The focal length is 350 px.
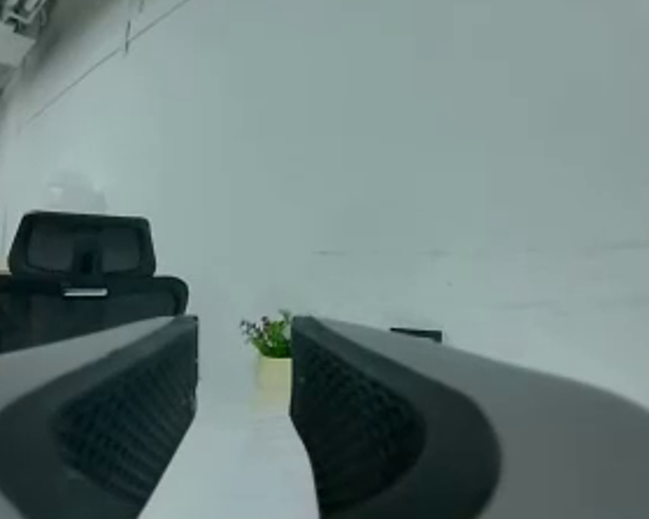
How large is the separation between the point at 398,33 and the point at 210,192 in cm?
79.0

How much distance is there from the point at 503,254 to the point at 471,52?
439 mm

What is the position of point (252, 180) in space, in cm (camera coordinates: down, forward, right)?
(-23.9, 105.7, -21.9)

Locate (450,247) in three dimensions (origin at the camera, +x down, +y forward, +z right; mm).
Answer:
(-17, 777, 268)

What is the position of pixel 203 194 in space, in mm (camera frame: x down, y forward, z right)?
(-217, 1183, -424)

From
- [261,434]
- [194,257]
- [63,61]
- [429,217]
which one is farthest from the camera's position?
[63,61]

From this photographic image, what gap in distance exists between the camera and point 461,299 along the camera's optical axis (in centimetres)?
77.1

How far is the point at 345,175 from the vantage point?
35.14 inches

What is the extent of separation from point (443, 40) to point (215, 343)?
43.44 inches

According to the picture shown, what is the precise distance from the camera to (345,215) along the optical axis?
90.1 cm

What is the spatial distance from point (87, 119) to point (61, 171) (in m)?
0.527

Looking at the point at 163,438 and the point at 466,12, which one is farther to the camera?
the point at 466,12

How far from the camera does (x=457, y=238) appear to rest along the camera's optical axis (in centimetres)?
76.8

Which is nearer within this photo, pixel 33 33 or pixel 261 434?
pixel 261 434

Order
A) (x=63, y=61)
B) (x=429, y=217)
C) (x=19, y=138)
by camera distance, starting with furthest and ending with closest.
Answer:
(x=19, y=138) → (x=63, y=61) → (x=429, y=217)

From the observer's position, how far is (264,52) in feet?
3.285

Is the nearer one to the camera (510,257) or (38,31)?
(510,257)

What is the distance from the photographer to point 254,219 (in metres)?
1.057

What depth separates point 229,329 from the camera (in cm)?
113.0

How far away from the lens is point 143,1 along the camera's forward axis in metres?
1.430

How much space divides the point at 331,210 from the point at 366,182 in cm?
11.8

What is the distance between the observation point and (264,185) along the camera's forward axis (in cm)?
103.3

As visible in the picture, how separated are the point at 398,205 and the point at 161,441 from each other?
781mm
